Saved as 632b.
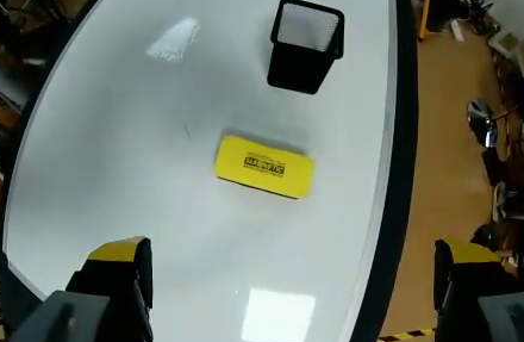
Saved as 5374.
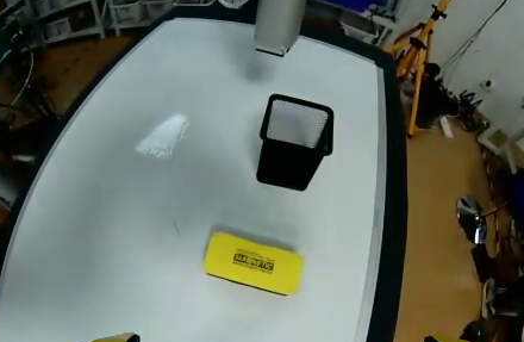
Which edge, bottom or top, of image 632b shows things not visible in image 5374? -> Bottom
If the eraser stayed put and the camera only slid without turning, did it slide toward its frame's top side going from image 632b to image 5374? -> Yes
